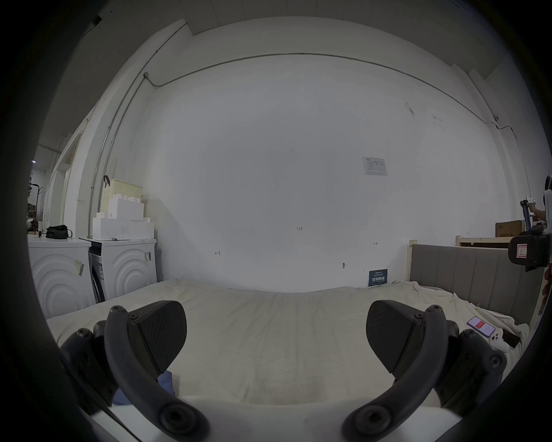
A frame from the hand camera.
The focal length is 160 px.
**Report the depth value at the spot at (303,89).**
1.268 m.

**What's the distance to the spot at (417,219) from the camera position?**
1.080 m.

**Distance of the spot at (243,267) from the lens?**
1.195 m.

**Please tell me the depth of the spot at (265,90) as seen from the camera.**
1.304 m.

**How far back from the lens is the spot at (280,114)?**
1.264 m.

**Find the depth of the spot at (367,168).**
1.163 m.

